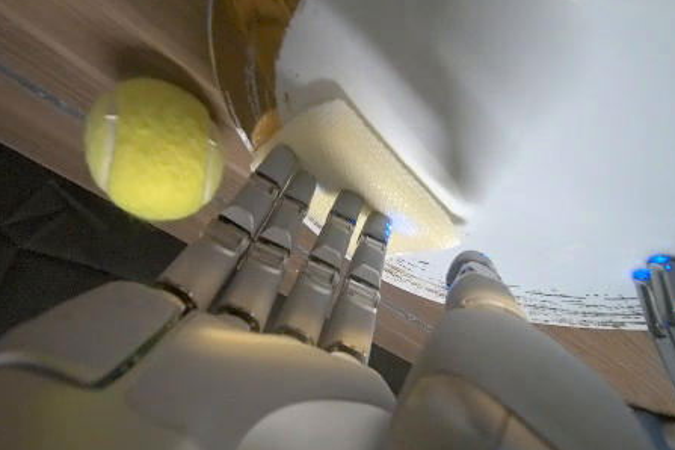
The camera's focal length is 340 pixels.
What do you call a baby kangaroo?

A joey

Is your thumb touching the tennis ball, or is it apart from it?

My thumb is apart from the tennis ball.

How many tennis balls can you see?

Just one

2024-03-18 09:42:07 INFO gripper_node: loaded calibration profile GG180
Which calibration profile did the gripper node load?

GG180

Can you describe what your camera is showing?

My grey robotic hand is reaching toward a pale yellow, spongy-looking piece on a white surface, with a tennis ball off to the left and wood-look boards beneath.

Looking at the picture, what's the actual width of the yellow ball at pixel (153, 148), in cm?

5.7 cm

